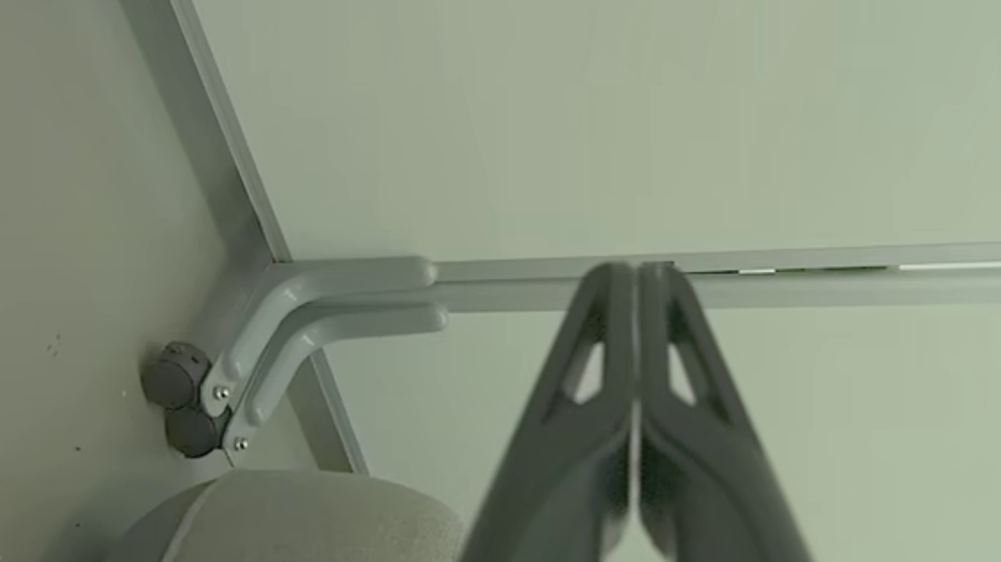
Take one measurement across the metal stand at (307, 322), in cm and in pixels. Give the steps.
Physical size ≈ 28.5 cm
Opposite edges: (165, 411), (413, 258)
Size in pixels = √((413 − 165)² + (411 − 258)²) = 291 px
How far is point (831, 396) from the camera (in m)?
1.056
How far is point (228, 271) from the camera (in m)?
0.967
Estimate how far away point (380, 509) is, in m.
0.705
